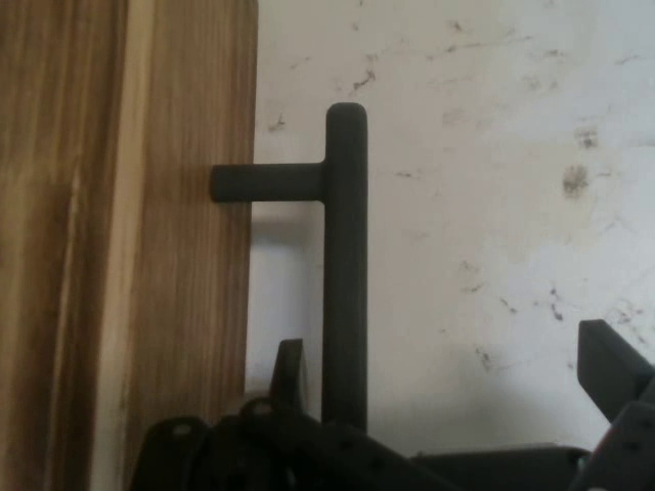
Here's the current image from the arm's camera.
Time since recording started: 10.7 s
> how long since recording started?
10.7 s
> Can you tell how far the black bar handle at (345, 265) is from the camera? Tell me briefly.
Along the camera's viewing axis, the black bar handle at (345, 265) is 205mm out.
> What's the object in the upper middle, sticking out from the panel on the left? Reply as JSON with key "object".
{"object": "bar handle"}
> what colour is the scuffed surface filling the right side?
It is off-white with dark marks.
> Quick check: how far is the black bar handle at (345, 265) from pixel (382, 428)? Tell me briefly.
Measured in 3D, the distance from the black bar handle at (345, 265) to pixel (382, 428) is 91mm.
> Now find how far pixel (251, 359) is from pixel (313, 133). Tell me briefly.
As the crow flies, pixel (313, 133) to pixel (251, 359) is 108mm.
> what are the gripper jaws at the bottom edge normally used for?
grasping and holding objects
